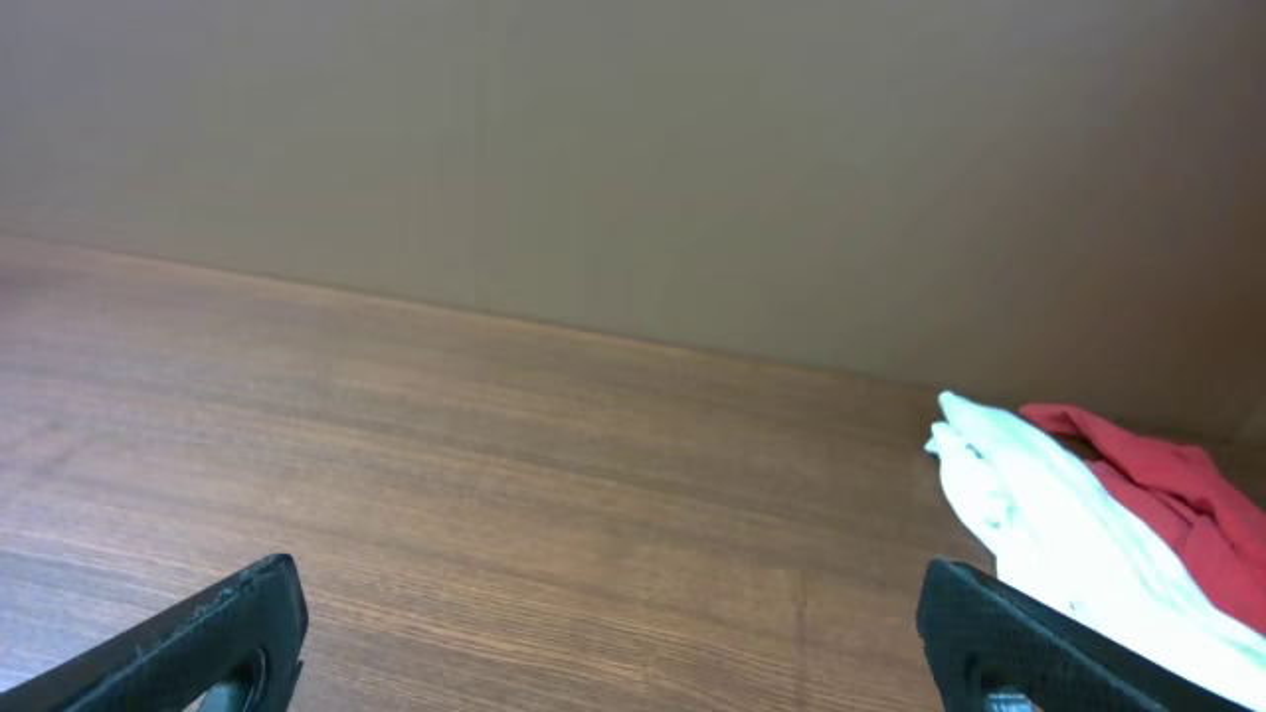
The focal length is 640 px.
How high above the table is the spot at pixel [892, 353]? 0.025 metres.
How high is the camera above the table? 0.259 metres.
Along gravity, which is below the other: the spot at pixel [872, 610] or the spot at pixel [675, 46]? The spot at pixel [872, 610].
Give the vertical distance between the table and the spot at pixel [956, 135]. 0.223 metres.
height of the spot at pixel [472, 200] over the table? 0.111 metres.
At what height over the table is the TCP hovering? 0.187 metres.
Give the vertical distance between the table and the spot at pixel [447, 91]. 0.204 metres.
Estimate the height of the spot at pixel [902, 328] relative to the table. 0.051 metres.
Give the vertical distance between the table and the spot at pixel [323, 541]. 0.000 metres.
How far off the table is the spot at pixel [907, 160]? 0.199 metres.
